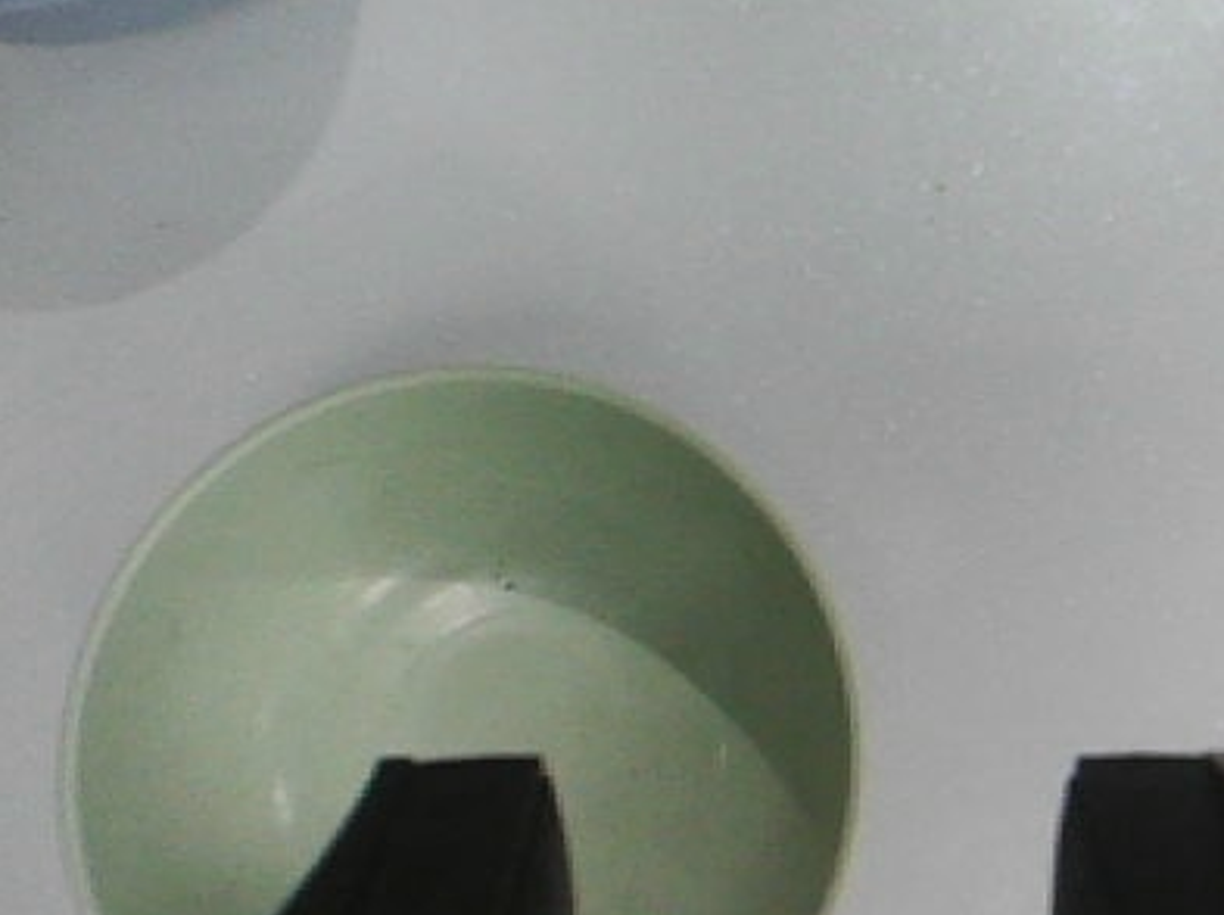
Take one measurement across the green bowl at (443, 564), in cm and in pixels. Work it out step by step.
Physical size ≈ 12.6 cm
Edges: (97, 625), (842, 841)
Size in the image = √((842 - 97)² + (841 - 625)²) = 776 px
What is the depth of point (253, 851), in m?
0.28
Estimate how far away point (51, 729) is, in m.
0.31
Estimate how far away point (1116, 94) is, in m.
0.33
